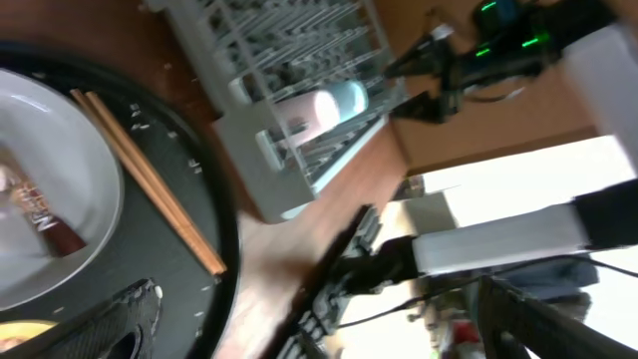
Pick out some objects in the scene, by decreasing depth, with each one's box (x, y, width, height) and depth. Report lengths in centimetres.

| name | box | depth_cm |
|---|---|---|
| light blue cup | [323, 80, 45, 43] | 53.7 |
| pink cup | [276, 90, 64, 57] | 45.6 |
| gray dish rack | [147, 0, 258, 223] | 38.3 |
| black round tray | [0, 42, 240, 317] | 36.7 |
| wooden chopsticks | [71, 89, 155, 185] | 34.1 |
| white plate | [0, 70, 123, 241] | 28.7 |
| brown chocolate bar | [0, 145, 86, 111] | 25.4 |

